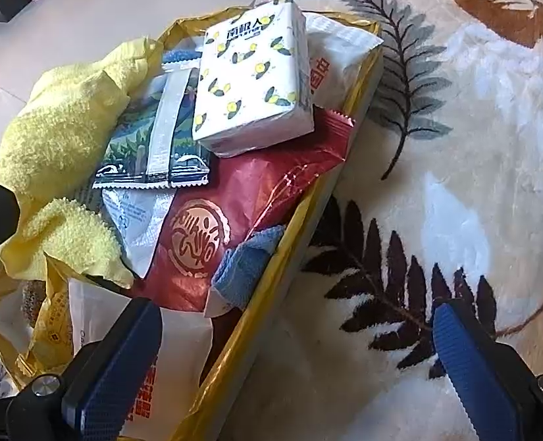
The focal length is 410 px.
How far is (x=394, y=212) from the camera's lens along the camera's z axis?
0.221m

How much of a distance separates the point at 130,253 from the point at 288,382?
107 mm

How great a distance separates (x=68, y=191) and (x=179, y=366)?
0.119 meters

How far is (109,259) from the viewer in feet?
0.666

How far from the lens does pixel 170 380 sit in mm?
172

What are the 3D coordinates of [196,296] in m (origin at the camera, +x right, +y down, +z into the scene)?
(-0.036, 0.036, 0.190)

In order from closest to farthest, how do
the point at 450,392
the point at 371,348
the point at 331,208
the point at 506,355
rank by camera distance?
the point at 506,355 < the point at 450,392 < the point at 371,348 < the point at 331,208

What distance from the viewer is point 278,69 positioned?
0.167 m

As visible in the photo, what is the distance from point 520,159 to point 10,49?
2.178 meters

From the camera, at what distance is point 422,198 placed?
219 mm

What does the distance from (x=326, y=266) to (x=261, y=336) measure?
56mm

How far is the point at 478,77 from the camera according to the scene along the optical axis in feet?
0.804

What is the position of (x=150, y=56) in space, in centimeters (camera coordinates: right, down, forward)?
(-7.6, -9.9, 22.7)

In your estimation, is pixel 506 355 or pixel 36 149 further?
pixel 36 149

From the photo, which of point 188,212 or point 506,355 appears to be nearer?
point 506,355

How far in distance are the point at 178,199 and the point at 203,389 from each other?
3.80 inches

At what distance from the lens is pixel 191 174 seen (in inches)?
7.59

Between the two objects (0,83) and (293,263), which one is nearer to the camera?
(293,263)

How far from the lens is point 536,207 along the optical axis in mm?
190

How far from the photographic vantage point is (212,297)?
16.6 cm

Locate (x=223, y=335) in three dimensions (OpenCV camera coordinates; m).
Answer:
(-0.023, 0.054, 0.184)

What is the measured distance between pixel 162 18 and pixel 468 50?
1248mm

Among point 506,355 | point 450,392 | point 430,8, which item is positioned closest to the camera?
point 506,355
